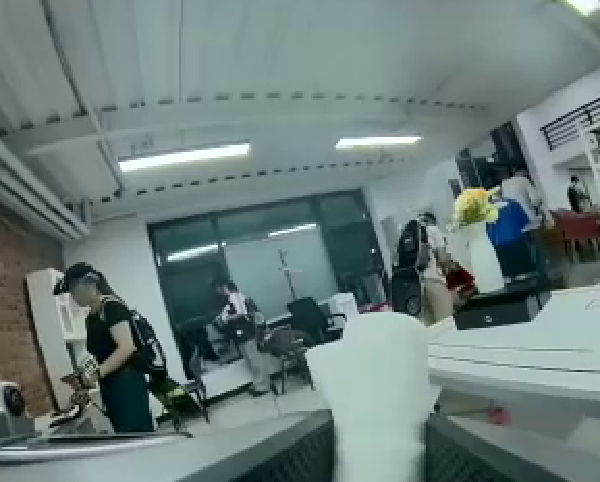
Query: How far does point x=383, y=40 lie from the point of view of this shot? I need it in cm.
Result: 244.6 centimetres
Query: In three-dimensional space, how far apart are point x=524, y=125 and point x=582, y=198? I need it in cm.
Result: 188.3 centimetres
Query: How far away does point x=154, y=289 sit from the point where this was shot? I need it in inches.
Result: 168.8 inches
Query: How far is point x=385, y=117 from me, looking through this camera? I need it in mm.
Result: 3478 millimetres
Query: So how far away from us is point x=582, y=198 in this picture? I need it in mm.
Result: 4473 millimetres
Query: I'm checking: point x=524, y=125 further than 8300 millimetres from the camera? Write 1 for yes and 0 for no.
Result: 0
